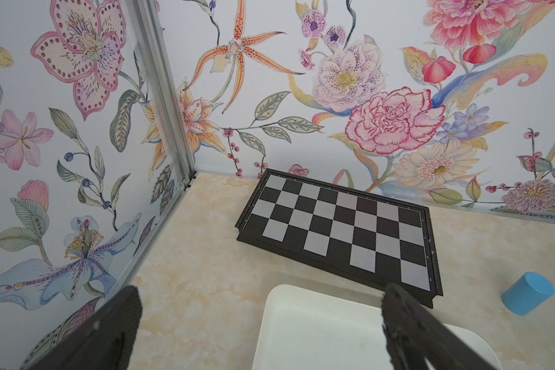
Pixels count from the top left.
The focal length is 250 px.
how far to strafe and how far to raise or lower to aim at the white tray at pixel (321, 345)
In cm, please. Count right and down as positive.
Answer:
[7.7, 26.1]
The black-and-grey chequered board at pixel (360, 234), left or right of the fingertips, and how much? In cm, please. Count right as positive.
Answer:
16.1
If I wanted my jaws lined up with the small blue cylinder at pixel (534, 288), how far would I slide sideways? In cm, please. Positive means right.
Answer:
35.1
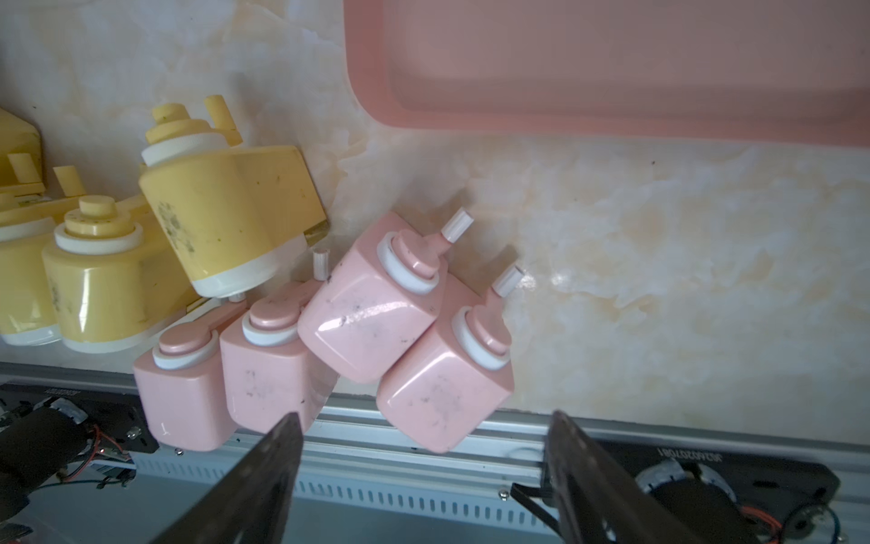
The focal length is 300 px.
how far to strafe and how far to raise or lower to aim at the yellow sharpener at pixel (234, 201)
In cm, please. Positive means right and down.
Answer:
[-9.3, -4.7]
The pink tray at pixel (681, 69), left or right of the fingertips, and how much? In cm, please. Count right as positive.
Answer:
13.3
